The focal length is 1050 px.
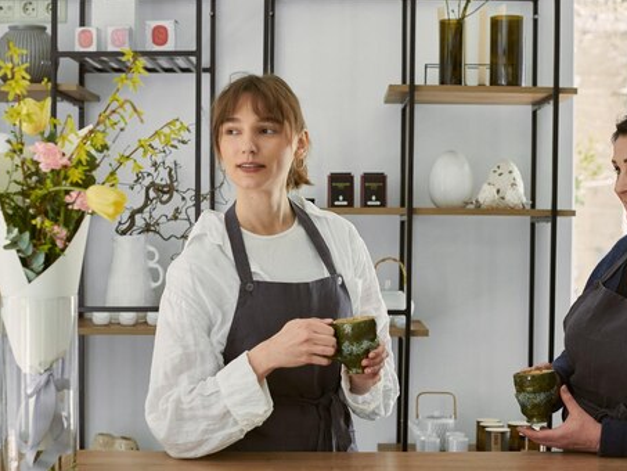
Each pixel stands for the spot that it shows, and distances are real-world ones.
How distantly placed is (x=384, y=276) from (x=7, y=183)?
2.50 m

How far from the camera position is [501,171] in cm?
372

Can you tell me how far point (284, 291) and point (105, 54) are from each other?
179cm

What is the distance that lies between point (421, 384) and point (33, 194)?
2.65 meters

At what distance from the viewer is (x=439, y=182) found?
377 centimetres

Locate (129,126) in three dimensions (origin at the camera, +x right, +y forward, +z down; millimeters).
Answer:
(-705, 4036, -416)

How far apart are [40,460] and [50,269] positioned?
30cm

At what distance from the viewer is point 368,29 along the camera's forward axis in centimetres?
401

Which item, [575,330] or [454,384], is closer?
[575,330]

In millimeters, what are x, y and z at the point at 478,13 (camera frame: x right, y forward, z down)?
(629, 3986, -848)

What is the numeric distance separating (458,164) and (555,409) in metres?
1.82

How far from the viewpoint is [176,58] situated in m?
3.74

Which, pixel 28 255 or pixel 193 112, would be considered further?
pixel 193 112

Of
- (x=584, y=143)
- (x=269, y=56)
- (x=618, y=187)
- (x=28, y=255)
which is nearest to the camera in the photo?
(x=28, y=255)

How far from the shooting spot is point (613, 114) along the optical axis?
15.5 ft

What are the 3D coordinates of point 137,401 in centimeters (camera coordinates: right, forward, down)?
(-68, 406, 64)

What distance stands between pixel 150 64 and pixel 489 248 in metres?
1.45

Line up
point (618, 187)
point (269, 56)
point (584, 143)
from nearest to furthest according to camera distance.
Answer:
1. point (618, 187)
2. point (269, 56)
3. point (584, 143)

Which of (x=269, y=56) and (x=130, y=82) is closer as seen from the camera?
(x=130, y=82)

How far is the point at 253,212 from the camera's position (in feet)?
7.13

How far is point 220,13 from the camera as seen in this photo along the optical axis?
158 inches

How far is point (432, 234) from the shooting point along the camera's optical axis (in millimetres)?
4036

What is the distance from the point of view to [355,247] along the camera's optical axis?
7.56 feet
